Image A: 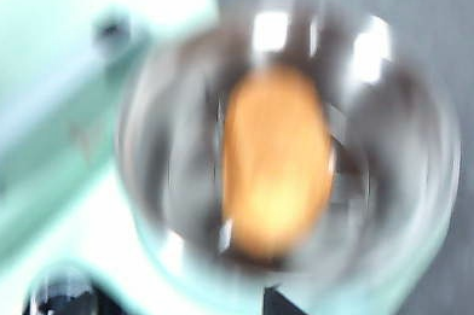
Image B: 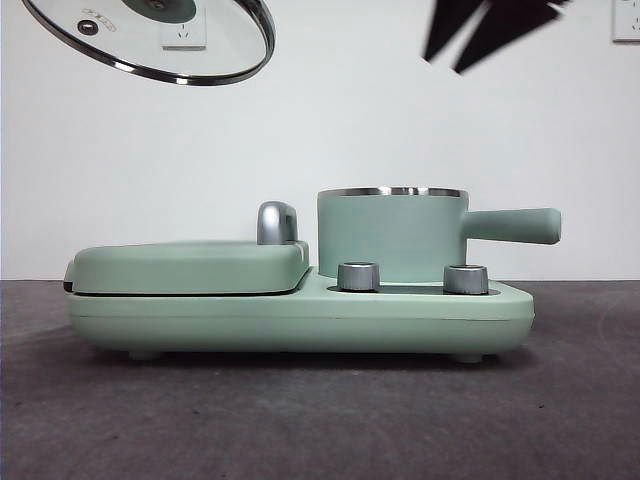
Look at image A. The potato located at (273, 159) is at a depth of 25.0 centimeters.
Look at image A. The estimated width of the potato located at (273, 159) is 5.3 centimeters.
